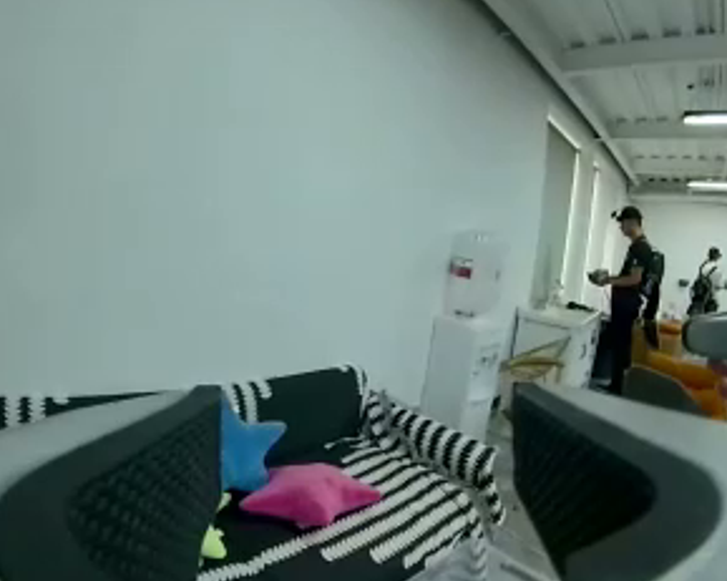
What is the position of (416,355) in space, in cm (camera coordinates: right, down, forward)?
(28.2, 35.9, 208.4)

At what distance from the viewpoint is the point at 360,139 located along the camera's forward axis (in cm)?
152.9

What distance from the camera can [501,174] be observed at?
2.453 meters

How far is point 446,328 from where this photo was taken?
6.863ft

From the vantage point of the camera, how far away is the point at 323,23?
49.60 inches

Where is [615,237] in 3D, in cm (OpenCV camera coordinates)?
(396.0, -68.8, 526.7)

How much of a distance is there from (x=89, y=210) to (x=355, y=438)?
129.3 cm

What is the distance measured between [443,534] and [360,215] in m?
1.235

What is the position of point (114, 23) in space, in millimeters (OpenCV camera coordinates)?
(-731, -710, 805)

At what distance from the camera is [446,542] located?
116.7 cm

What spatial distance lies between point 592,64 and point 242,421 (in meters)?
3.311

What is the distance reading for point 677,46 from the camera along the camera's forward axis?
1.862 meters

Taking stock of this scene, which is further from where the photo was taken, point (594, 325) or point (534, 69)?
point (594, 325)

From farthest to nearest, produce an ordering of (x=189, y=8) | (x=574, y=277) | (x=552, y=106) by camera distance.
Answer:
(x=574, y=277)
(x=552, y=106)
(x=189, y=8)

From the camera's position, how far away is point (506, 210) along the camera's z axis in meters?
2.575

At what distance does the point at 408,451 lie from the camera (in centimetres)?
151.1

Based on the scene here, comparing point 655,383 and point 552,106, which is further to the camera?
point 552,106

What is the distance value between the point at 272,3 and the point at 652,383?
7.304ft

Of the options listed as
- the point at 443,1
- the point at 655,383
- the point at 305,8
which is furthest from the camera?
the point at 443,1

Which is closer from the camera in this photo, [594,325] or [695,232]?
[594,325]

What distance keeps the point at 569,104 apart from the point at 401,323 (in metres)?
3.203

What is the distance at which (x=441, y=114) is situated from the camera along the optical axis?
1.880 metres

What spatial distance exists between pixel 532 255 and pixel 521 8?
6.439 feet
